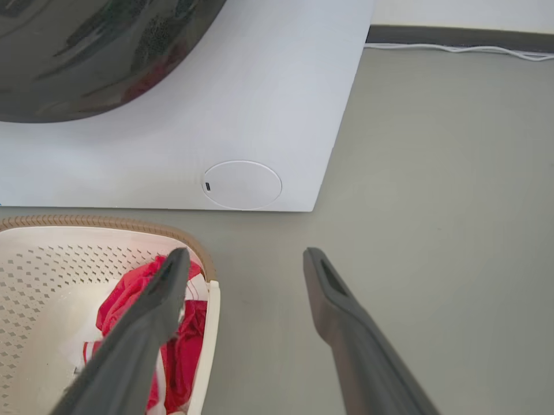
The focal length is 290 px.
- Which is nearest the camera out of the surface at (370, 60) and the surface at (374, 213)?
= surface at (374, 213)
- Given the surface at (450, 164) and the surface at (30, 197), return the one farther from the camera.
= surface at (450, 164)
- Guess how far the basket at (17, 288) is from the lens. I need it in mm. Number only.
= 322
